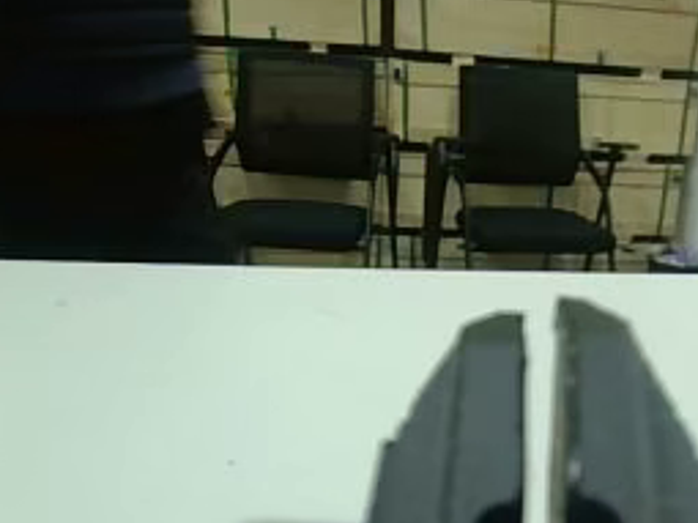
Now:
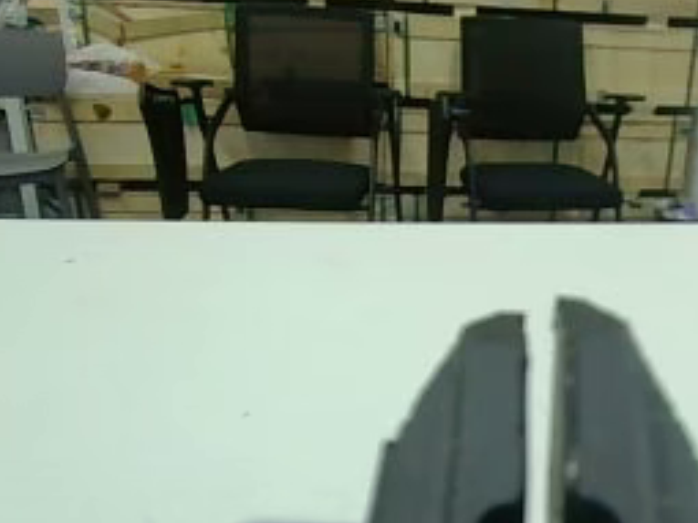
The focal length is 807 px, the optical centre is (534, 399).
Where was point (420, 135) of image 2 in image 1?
[417, 178]
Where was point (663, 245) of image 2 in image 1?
[655, 290]
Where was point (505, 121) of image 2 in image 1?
[500, 166]
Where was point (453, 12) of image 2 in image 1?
[451, 60]
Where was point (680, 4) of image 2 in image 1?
[673, 56]
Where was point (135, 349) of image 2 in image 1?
[123, 393]
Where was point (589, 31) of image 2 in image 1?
[585, 81]
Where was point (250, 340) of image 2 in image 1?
[238, 386]
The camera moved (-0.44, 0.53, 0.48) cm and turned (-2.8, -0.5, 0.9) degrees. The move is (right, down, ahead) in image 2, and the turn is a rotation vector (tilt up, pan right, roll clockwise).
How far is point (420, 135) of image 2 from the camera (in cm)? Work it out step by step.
Match in image 1: (417, 178)
Lens distortion: small
Corrected for the turn = (417, 178) rotated by (2.8, 0.5, -0.9) degrees = (419, 137)
Shift in y = 137 - 135 = 2 px, too small to triangulate
Estimated depth ≈ 242.0 cm
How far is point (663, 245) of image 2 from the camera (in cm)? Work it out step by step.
Match in image 1: (655, 290)
Lens distortion: small
Corrected for the turn = (655, 290) rotated by (2.8, 0.5, -0.9) degrees = (661, 247)
Shift in x = 661 - 663 = -2 px, too small to triangulate
Estimated depth ≈ 58.4 cm
